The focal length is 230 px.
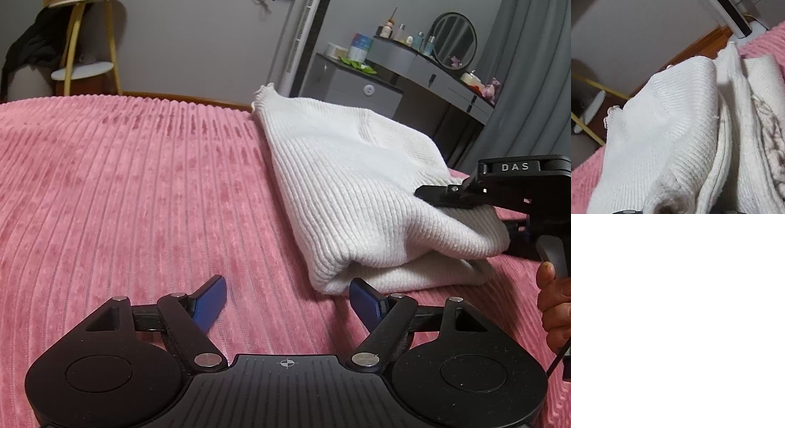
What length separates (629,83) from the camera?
185.5 centimetres

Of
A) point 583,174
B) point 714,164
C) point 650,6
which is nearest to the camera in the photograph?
point 714,164

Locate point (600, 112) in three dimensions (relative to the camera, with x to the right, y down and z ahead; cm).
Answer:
(-59.4, 3.3, 170.2)

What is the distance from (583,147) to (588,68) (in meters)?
0.658

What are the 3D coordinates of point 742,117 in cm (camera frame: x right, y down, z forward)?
(4.8, 0.7, 16.6)

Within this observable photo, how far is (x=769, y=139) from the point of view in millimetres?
147

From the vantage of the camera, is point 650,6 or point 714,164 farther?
point 650,6

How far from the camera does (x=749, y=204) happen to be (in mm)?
114

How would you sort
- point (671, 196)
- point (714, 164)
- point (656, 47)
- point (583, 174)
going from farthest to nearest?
point (656, 47)
point (583, 174)
point (714, 164)
point (671, 196)

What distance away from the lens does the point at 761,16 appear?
109.6cm

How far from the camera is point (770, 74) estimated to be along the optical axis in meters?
0.193

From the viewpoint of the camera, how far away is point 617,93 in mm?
1791

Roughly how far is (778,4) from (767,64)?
3.493 feet

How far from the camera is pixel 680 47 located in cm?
169.9

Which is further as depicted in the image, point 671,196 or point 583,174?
point 583,174

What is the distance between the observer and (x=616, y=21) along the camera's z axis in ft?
5.052

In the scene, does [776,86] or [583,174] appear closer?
[776,86]

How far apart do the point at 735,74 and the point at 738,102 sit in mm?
39

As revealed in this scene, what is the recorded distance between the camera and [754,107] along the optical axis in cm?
17.2

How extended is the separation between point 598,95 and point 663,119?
1629 millimetres

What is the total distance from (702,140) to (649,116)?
0.360 ft

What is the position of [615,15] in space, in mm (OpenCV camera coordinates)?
(-441, -673, 1514)

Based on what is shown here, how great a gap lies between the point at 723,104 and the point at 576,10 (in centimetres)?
166.5
